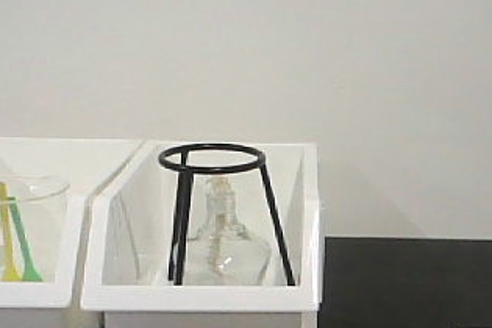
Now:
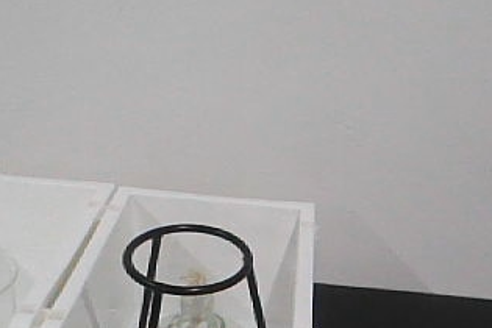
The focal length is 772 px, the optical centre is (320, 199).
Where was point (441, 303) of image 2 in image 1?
[436, 243]
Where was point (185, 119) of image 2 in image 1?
[199, 90]
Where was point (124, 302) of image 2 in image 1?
[156, 228]
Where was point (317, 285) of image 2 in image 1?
[324, 237]
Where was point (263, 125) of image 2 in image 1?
[266, 90]
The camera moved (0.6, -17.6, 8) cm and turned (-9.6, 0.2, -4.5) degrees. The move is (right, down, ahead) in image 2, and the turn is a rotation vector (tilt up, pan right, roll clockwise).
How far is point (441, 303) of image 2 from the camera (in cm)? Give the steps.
Same point in image 1: (436, 243)
Lens distortion: small
Corrected for the turn = (436, 243) rotated by (9.6, -0.2, 4.5) degrees = (435, 122)
Shift in y = 122 − 303 = -181 px
Pixels from centre = 122 − 199 = -77 px
Depth = (focal length × move down − pixels from centre × move ahead) / shift = (772 × (-17.6) − (-77) × 8) / (-181) = (-13587.2 − (-616)) / (-181) = -12971.2 / (-181) = 71.7 cm
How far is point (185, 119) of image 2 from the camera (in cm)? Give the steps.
Same point in image 1: (199, 90)
Lens distortion: small
Corrected for the turn = (199, 90) rotated by (9.6, -0.2, 4.5) degrees = (206, -56)
Shift in y = -56 − 119 = -175 px
Pixels from centre = -56 − 199 = -255 px
Depth = (focal length × move down − pixels from centre × move ahead) / shift = (772 × (-17.6) − (-255) × 8) / (-175) = (-13587.2 − (-2040)) / (-175) = -11547.2 / (-175) = 66.0 cm
